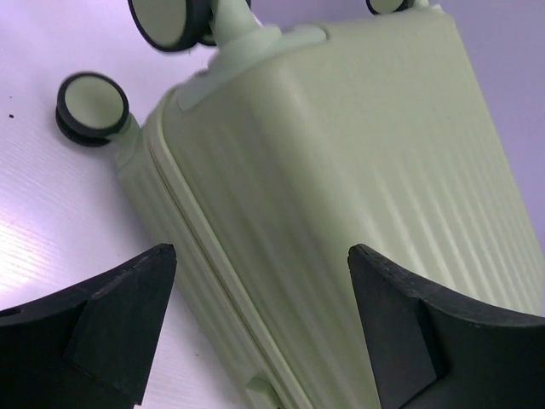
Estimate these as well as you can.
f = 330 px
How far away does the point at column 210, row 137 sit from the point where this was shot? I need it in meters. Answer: 0.192 m
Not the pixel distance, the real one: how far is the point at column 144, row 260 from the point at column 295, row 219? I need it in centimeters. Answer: 9.0 cm
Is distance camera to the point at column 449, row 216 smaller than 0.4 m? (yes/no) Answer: yes
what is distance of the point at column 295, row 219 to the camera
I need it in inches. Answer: 7.3 in
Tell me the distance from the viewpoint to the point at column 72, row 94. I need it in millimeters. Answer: 285 mm
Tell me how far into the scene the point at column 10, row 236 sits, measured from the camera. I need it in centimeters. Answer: 26.4 cm
